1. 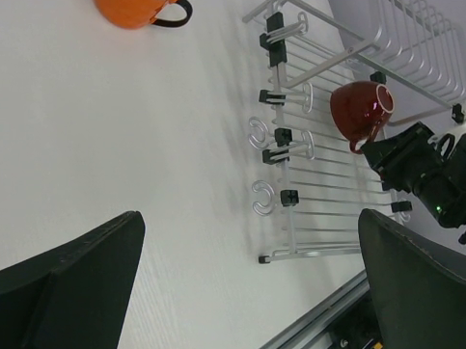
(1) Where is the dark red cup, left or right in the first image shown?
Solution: right
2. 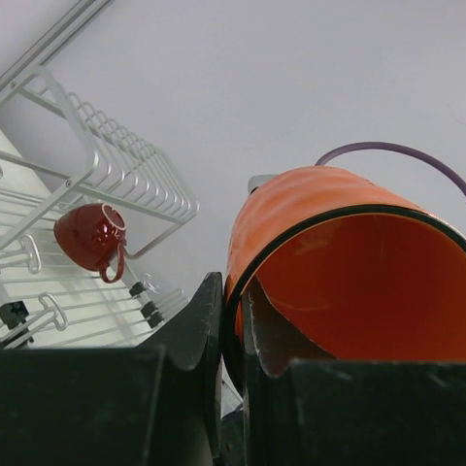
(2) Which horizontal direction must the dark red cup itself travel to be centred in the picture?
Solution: right
